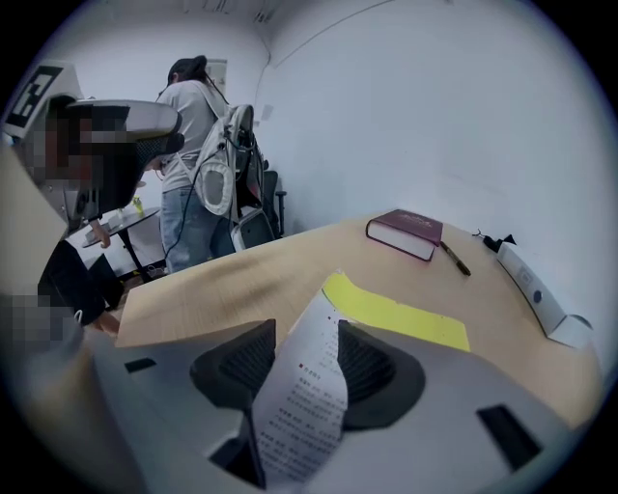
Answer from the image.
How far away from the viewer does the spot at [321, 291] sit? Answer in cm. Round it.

Approx. 17 cm.

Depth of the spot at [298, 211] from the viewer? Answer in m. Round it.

Approx. 1.34 m.

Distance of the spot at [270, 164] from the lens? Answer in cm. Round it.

Approx. 144 cm.

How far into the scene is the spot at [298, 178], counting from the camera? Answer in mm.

Approx. 1184 mm.

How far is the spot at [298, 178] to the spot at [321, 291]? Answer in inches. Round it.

Approx. 48 in.

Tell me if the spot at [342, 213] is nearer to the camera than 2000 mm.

Yes.

